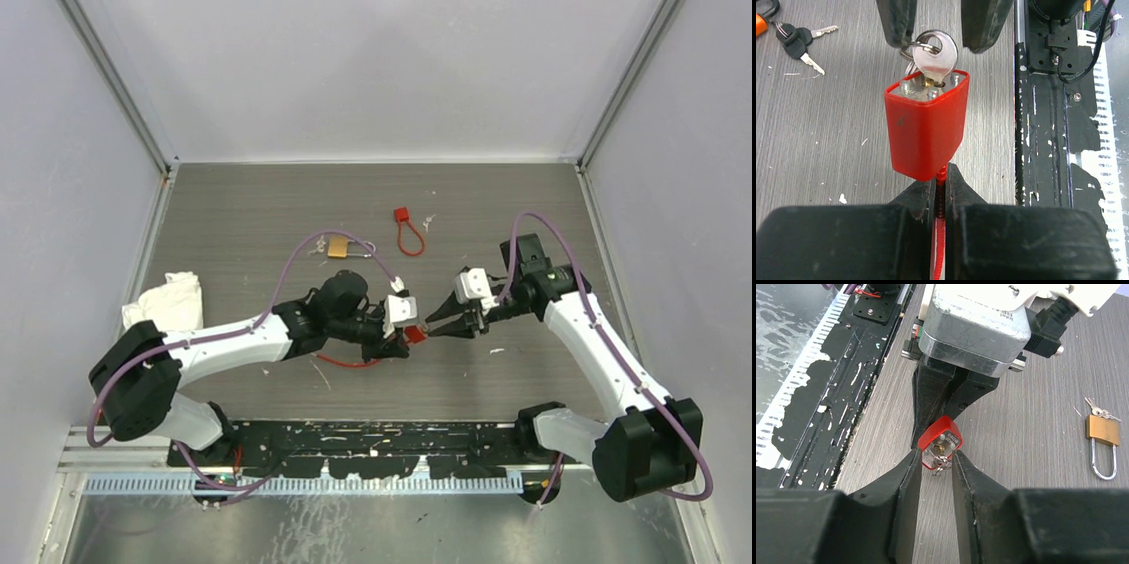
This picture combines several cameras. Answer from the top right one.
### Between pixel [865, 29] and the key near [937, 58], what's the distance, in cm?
about 25.2cm

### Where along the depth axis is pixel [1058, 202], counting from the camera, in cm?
about 26.9cm

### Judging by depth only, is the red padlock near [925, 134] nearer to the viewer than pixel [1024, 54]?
yes

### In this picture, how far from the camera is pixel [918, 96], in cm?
about 6.8cm

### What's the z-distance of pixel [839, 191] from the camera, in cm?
about 24.1cm

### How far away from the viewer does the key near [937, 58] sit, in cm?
about 7.3cm

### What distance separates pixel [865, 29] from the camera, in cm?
about 27.9cm

